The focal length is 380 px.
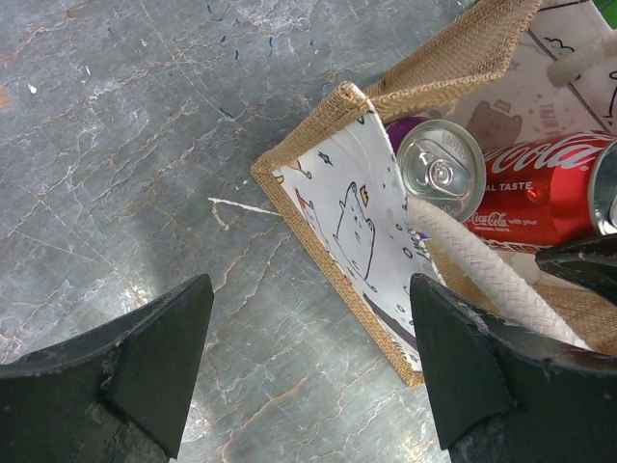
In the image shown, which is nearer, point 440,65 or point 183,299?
point 183,299

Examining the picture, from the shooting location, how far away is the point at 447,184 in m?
0.186

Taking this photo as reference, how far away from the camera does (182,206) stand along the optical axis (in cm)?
25.4

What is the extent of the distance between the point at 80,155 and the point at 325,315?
199 mm

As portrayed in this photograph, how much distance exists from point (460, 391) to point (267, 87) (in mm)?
240

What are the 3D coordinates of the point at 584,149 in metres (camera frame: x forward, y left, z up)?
(0.174, -0.126, 0.038)

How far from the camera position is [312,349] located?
0.284m

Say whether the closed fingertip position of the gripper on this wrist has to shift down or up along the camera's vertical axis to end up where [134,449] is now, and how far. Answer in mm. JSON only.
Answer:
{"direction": "down", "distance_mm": 30}

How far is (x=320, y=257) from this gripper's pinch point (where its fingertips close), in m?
0.129

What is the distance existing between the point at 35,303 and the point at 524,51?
0.312m

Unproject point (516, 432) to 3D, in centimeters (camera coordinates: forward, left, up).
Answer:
(7.1, -3.9, -3.9)

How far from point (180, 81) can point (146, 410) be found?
0.224m

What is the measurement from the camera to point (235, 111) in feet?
0.871

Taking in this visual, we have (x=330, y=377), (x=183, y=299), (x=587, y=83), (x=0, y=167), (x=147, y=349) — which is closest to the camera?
(x=147, y=349)

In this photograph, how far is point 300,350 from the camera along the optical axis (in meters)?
0.281

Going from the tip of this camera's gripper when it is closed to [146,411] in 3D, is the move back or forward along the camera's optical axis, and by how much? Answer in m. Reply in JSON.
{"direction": "back", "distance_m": 0.059}

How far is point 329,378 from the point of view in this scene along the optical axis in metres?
0.288

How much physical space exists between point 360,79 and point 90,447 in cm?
28.8

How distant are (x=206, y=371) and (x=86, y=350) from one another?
19.7 cm

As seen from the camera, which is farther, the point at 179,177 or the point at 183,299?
the point at 179,177

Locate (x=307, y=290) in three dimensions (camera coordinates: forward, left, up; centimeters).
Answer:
(28.2, 0.6, -4.5)

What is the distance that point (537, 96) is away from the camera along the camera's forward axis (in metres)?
0.207

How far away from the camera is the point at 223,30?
10.34 inches

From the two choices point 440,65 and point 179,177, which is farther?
point 179,177

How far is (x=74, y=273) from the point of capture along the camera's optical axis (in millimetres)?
233

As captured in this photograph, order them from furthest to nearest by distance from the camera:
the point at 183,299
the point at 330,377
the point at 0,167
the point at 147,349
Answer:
the point at 330,377 > the point at 0,167 > the point at 183,299 > the point at 147,349

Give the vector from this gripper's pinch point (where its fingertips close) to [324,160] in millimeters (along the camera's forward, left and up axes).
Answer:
(31, -7, 53)
